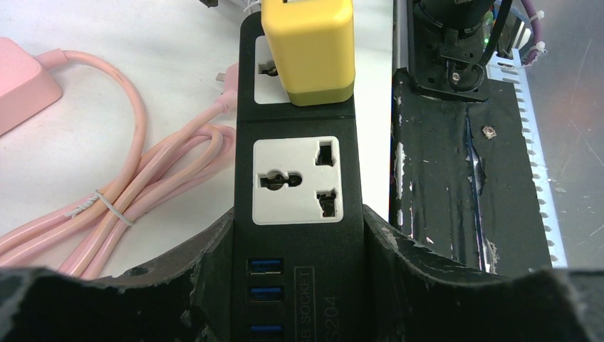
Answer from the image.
In terms of distance to the camera, which is greater: the yellow plug or the black power strip seen at (300,291)?
black power strip
How far does the socket seen at (296,192) lie from the point of view of this shot? (Unit: metres)
0.116
Is the socket seen at (296,192) more than 0.02 meters in width? Write 1 for yes and 0 for no.
1
How far off is the black power strip seen at (300,291) from the socket seen at (296,192)? (Unit: metres)
0.035
